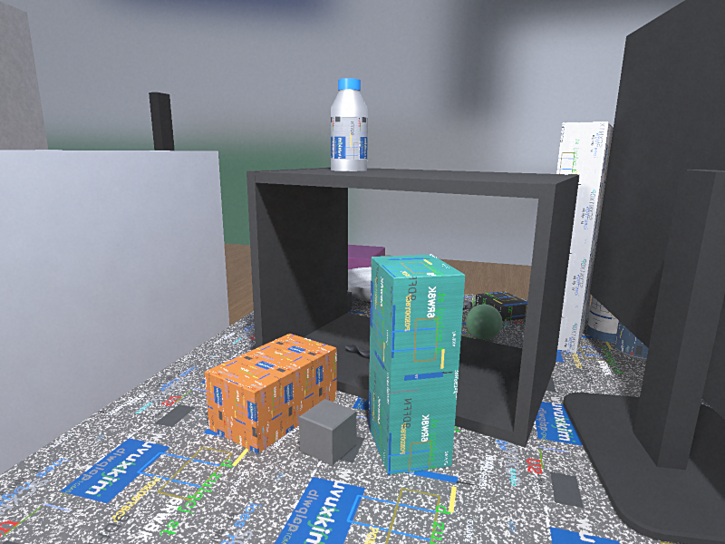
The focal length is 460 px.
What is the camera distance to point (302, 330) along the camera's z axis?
71.0 cm

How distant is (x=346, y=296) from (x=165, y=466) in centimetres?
43.1

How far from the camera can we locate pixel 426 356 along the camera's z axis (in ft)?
1.342

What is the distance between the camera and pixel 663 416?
1.396 ft

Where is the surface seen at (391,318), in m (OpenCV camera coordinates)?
(0.025, 0.040, 0.395)

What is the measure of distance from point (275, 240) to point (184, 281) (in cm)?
46.3

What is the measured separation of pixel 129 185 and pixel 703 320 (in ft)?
2.796

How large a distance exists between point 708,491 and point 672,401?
3.12 inches

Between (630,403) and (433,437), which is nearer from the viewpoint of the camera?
(433,437)

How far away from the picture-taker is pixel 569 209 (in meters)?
0.544

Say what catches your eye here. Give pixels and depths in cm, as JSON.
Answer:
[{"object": "monitor", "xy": [691, 296], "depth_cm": 39.1}, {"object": "block", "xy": [327, 431], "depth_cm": 43.7}, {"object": "bottle", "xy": [349, 128], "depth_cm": 60.9}, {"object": "box", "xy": [414, 360], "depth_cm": 40.7}]

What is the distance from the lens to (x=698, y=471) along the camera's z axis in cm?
42.9

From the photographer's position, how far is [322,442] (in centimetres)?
44.4

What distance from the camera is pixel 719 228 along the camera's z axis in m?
0.375

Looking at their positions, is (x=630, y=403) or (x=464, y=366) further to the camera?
(x=464, y=366)

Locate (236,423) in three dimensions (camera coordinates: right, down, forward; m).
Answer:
(-0.128, 0.154, 0.470)

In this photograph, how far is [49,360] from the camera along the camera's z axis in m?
0.703

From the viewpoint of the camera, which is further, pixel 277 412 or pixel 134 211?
pixel 134 211
